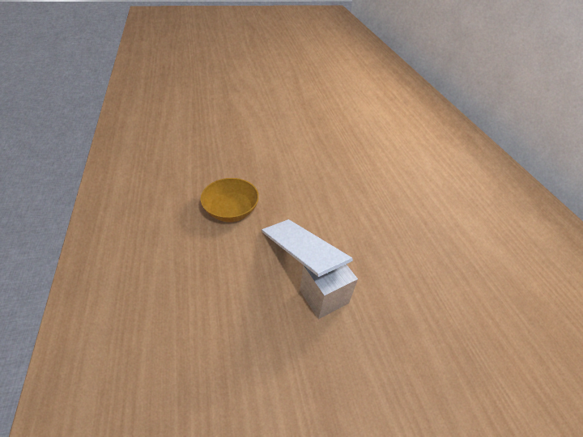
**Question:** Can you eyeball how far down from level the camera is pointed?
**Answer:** 47 deg

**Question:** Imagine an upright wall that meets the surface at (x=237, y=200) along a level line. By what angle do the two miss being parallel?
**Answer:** 90 deg

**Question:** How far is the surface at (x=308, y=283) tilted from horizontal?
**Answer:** 90 deg

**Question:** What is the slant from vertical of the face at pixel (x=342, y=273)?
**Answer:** 90 deg

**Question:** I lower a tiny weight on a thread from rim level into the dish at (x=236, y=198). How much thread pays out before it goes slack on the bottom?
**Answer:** 2.0 cm

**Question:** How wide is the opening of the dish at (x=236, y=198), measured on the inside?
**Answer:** 8.1 cm

